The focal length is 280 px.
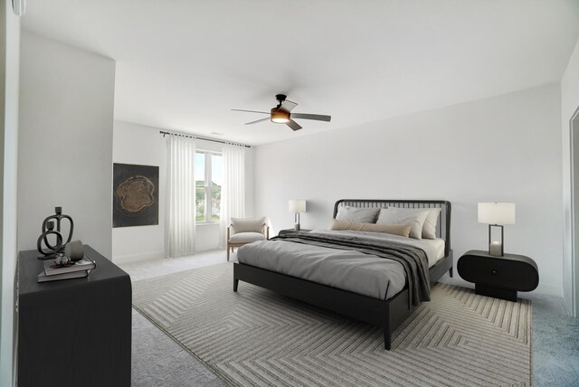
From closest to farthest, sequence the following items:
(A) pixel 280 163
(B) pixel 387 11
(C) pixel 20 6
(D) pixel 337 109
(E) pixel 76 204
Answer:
(C) pixel 20 6 < (B) pixel 387 11 < (E) pixel 76 204 < (D) pixel 337 109 < (A) pixel 280 163

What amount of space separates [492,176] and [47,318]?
4.75m

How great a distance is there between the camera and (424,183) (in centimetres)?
445

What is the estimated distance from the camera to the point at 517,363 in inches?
81.8

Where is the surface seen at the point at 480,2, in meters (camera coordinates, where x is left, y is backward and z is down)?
(-1.37, -1.97, -1.37)

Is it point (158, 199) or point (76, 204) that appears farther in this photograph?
point (158, 199)

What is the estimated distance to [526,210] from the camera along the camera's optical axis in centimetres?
360

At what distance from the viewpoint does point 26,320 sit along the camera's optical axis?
47.8 inches

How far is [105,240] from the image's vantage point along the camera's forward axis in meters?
2.67

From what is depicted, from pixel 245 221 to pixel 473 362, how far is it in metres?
4.58

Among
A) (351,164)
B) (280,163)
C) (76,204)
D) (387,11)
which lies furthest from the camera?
(280,163)

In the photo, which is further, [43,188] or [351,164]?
[351,164]

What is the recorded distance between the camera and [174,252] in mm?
5637

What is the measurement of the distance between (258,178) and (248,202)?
67cm

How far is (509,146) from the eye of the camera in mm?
3703

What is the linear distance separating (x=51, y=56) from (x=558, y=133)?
218 inches

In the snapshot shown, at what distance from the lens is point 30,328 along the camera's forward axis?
122 cm

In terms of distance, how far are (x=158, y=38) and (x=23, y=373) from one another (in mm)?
2470

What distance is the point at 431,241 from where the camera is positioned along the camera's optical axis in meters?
3.70

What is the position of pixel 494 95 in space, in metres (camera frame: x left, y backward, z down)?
(-2.81, -3.79, -1.35)

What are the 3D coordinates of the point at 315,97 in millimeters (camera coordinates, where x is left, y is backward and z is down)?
(-352, -3768, -1317)

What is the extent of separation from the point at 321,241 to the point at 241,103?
2.29 m

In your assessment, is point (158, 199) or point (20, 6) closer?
point (20, 6)
